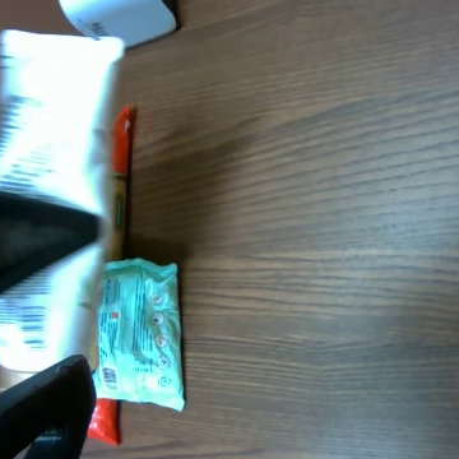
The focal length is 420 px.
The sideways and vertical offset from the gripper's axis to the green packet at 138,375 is 13.4 centimeters to the left and 19.3 centimeters down.
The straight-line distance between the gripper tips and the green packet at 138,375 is 30.7 centimeters.
